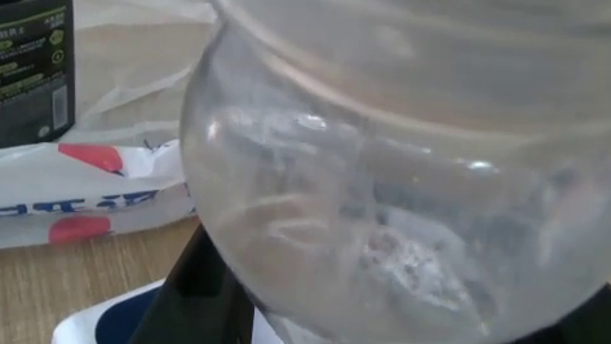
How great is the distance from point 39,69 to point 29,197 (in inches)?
3.19

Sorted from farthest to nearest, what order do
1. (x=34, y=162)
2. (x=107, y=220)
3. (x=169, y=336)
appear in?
(x=107, y=220)
(x=34, y=162)
(x=169, y=336)

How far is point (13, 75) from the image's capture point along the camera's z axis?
220mm

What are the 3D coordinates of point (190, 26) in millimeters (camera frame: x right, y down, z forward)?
(-93, -119, 353)

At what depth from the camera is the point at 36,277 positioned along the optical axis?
221 mm

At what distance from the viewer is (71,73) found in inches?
9.98

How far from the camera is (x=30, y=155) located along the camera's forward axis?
0.179 m

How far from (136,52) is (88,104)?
0.209ft

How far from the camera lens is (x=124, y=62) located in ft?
1.100

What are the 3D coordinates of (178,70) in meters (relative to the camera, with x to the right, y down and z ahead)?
(-0.103, -0.082, 0.351)

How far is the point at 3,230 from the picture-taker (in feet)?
0.653

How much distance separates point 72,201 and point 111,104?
13.0 cm

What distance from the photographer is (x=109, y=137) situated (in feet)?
0.959

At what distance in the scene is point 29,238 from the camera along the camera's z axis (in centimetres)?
20.9

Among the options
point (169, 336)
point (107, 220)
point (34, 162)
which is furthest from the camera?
point (107, 220)

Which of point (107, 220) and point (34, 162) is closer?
point (34, 162)

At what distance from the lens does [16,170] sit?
0.582ft

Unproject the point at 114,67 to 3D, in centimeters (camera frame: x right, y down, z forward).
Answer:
(-14.5, -7.9, 32.9)

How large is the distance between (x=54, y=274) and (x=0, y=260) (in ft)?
0.085

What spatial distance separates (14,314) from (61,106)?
0.122 meters

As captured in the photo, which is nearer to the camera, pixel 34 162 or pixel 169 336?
pixel 169 336
